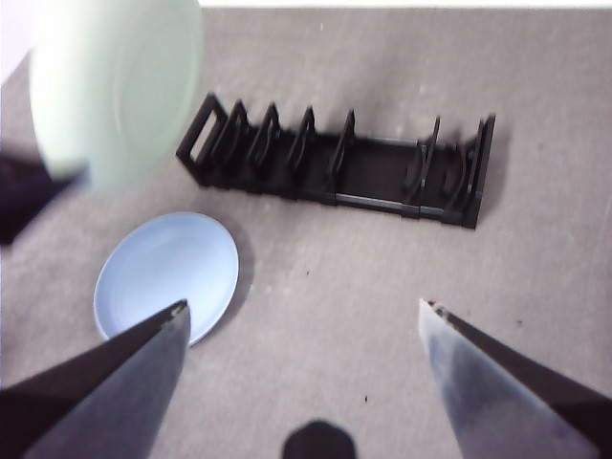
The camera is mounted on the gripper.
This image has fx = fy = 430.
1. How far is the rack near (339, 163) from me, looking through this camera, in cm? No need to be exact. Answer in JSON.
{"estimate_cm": 60}
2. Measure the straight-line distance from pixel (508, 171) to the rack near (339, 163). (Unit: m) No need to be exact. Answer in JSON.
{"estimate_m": 0.22}
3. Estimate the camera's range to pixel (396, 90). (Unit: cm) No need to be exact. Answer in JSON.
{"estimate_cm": 67}
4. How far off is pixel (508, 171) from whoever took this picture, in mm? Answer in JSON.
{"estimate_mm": 564}
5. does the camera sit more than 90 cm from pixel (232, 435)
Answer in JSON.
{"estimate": false}
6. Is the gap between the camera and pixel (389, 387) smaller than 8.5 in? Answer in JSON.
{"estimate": false}
